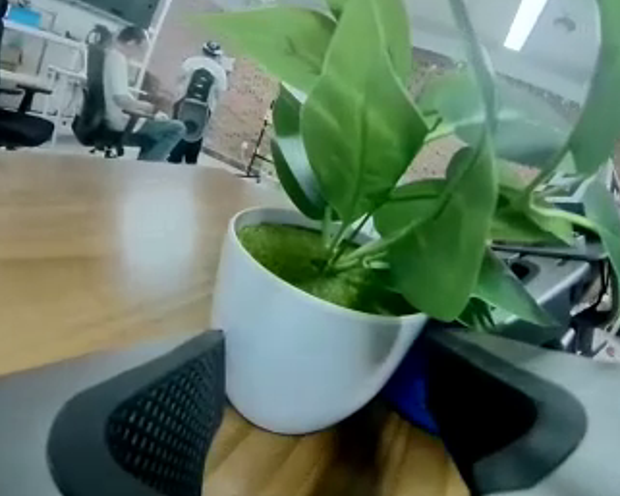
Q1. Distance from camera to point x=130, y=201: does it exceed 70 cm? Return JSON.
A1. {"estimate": false}

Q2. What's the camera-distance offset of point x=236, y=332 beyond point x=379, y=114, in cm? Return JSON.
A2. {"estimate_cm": 2.2}

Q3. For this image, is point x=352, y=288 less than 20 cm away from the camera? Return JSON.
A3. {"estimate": true}

